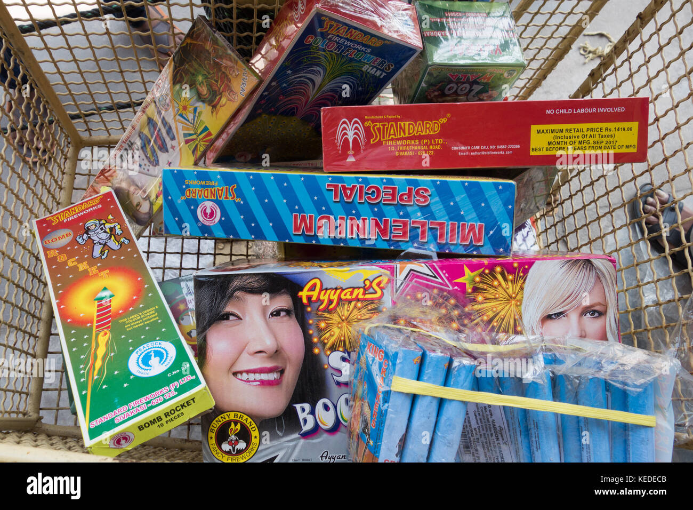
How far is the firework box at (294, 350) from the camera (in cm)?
76.1
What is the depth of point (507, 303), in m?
0.78
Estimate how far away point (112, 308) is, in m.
0.75
